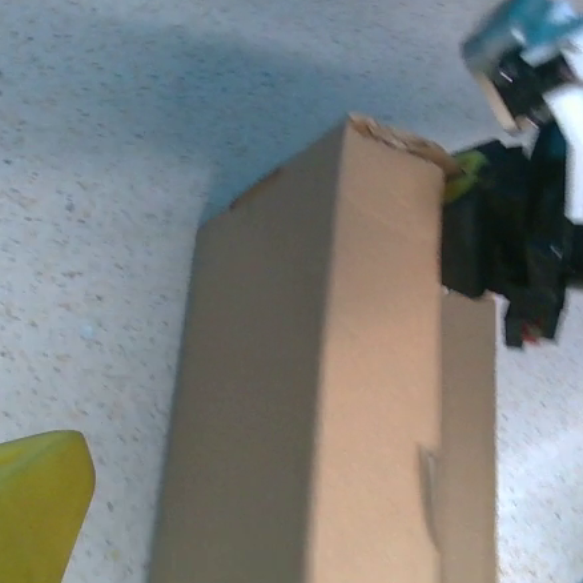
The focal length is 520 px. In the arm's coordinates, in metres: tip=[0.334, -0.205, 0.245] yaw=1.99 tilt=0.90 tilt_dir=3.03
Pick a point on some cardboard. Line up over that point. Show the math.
Cardboard: pixel (310, 478)
Going straight down, the gripper lands at: (116, 429)
Offset right in the picture ~ 0.039 m
Offset up in the picture ~ -0.012 m
Picture right, in the arm's axes = (cos(yaw), sin(yaw)) = (cos(1.99), sin(1.99)) = (-0.407, 0.913)
Picture up, in the arm's axes = (-sin(yaw), cos(yaw)) = (-0.913, -0.407)
Move = offset right * picture right + offset up * picture up = 0.039 * (-0.407, 0.913) + (-0.012) * (-0.913, -0.407) = (-0.005, 0.040) m
Target = tip + move = (0.334, -0.205) + (-0.005, 0.040) = (0.329, -0.165) m
Distance to move = sqrt((-0.005)**2 + 0.040**2) = 0.040 m
Lined up before moving (within 0.02 m)? 0.040 >= 0.02, so no
